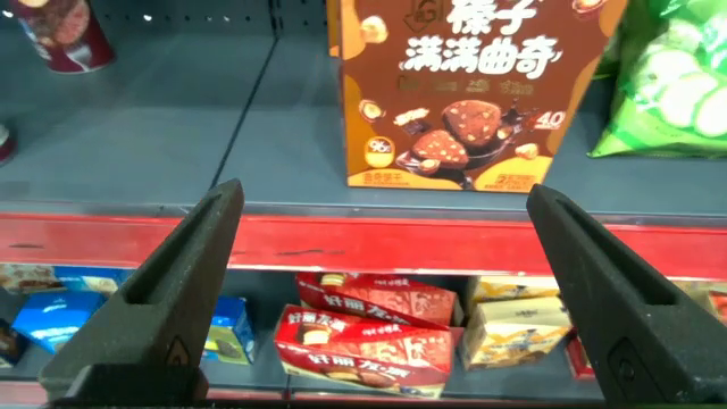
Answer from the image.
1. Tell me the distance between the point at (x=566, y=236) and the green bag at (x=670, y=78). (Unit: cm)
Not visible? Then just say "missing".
26.5cm
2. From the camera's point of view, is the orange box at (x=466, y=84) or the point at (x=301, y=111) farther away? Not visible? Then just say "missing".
The point at (x=301, y=111)
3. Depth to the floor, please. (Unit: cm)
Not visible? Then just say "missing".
missing
